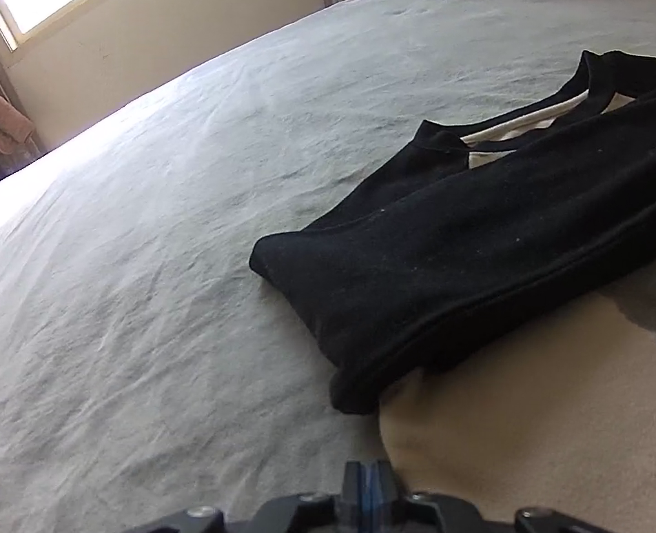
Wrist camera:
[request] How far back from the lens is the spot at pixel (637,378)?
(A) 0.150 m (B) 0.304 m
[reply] A
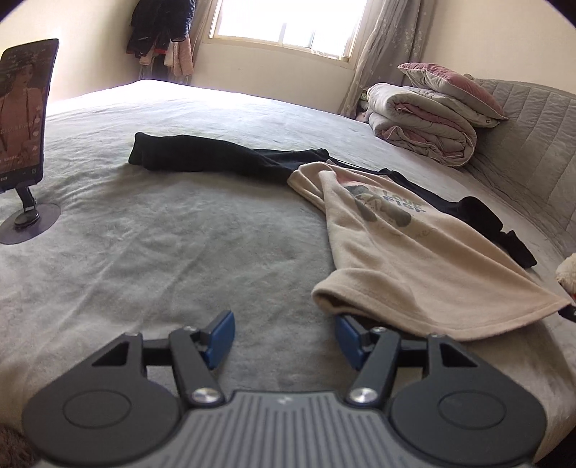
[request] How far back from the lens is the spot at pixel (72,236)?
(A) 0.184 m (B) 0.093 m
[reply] A
